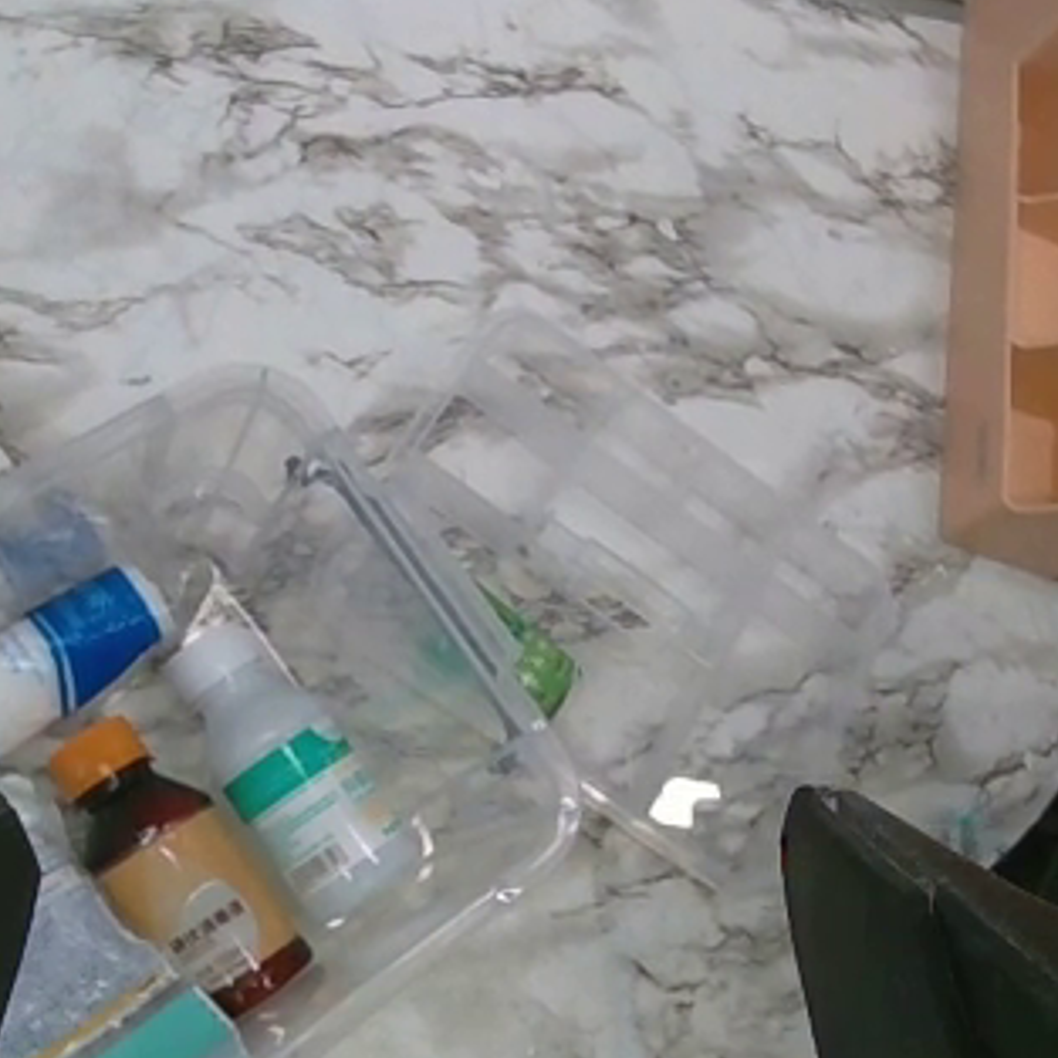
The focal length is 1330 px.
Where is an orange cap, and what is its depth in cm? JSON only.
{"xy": [99, 752], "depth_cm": 40.7}
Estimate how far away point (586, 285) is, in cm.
56.4
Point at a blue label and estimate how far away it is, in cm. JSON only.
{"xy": [99, 627], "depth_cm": 41.9}
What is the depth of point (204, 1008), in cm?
38.4
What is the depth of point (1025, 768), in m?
0.572
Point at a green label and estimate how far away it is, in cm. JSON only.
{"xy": [309, 755], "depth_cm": 41.8}
